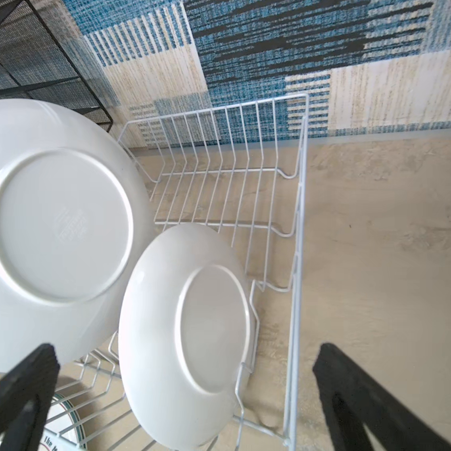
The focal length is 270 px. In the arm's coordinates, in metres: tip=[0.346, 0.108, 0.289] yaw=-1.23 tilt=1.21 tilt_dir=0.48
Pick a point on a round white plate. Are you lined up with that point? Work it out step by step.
Round white plate: at (18, 279)
Spot straight below the gripper: (272, 427)
Gap right in the image: about -0.125 m
Gap up in the image: about 0.062 m
Image right, in the arm's axes = (cos(yaw), sin(yaw)) = (cos(-1.23), sin(-1.23)) = (0.334, -0.942)
Image up, in the arm's axes = (-sin(yaw), cos(yaw)) = (0.942, 0.334)
Move = gap right * image right + gap up * image up = -0.125 * (0.334, -0.942) + 0.062 * (0.942, 0.334) = (0.017, 0.138) m
Target = tip + move = (0.346, 0.108) + (0.017, 0.138) = (0.363, 0.246) m
Distance to move = sqrt(0.017^2 + 0.138^2) = 0.139 m
Lined up (within 0.02 m)? 0.139 >= 0.02, so no
